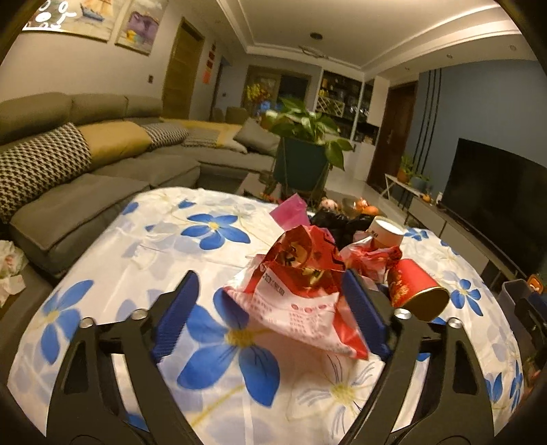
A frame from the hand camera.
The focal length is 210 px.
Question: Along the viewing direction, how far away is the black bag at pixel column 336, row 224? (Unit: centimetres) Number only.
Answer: 29.5

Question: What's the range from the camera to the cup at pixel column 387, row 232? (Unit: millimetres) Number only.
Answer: 253

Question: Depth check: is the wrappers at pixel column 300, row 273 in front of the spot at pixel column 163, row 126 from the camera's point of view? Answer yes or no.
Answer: Yes

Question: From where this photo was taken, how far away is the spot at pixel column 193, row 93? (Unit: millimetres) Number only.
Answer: 2914

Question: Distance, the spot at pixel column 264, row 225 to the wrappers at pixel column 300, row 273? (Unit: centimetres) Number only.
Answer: 19.0

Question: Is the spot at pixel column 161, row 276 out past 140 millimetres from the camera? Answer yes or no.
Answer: Yes

